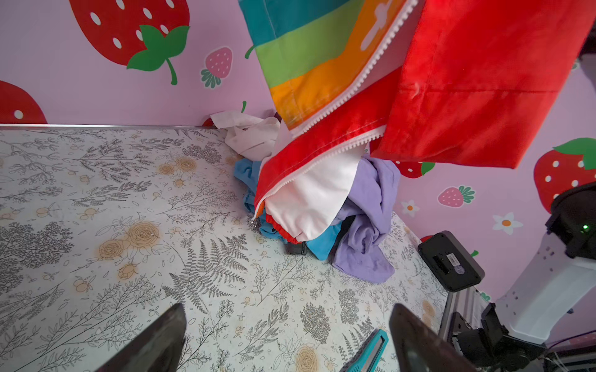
Question: How much do the fingers need to go left or right to get in line with the lavender garment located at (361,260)? Tell me briefly.
Answer: Estimate: 16.6 cm to the right.

Question: How far should I advance the hand so its fingertips are level with the lavender garment? Tell me briefly.
Answer: Looks like 30.1 cm.

